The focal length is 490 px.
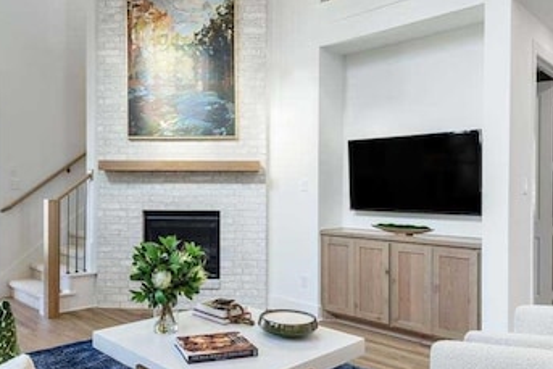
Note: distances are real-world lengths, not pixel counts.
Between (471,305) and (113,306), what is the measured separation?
10.4ft

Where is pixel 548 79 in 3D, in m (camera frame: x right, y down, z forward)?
(2.42, -0.95, 4.75)

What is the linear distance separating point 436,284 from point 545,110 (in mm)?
2132

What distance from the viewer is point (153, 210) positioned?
4813 mm

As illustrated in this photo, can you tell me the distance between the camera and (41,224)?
5438 mm

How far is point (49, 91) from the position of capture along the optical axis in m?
5.50

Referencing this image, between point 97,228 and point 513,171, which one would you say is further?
point 97,228

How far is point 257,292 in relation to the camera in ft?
15.9

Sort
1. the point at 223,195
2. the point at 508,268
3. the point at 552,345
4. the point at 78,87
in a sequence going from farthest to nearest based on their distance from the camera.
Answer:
1. the point at 78,87
2. the point at 223,195
3. the point at 508,268
4. the point at 552,345

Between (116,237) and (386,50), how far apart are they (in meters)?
3.15

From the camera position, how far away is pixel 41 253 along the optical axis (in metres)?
5.40

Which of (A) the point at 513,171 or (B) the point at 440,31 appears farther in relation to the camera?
(B) the point at 440,31

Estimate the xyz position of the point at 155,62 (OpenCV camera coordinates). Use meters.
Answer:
(-1.23, -1.23, 4.79)

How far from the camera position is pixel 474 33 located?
4.14 m

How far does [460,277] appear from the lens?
12.2 ft

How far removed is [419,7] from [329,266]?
2.25 meters

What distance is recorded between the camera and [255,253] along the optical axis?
4852 millimetres

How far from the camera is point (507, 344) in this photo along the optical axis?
1.68 meters

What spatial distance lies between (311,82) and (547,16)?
184 centimetres

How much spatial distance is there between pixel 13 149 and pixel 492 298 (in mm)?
4841

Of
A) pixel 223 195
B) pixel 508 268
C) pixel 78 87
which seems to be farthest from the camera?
pixel 78 87

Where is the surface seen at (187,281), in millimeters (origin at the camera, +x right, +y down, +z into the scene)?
(-457, 489, 2422)
